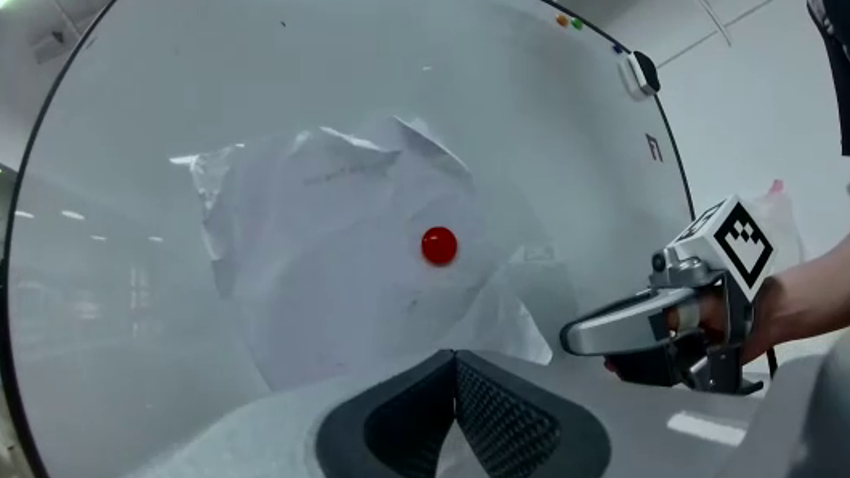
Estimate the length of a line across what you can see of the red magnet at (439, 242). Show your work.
Physical size ≈ 3.4 cm
Edge pixels: (439, 226), (439, 267)
Apparent size = 267 - 226 = 41 px
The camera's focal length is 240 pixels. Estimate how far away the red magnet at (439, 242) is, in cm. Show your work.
Depth = focal length · physical size / apparent size = 240 · 3.4 / 41 = 19.9 cm
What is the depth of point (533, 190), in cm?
25.4
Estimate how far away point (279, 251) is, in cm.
15.4
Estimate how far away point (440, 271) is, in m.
0.199
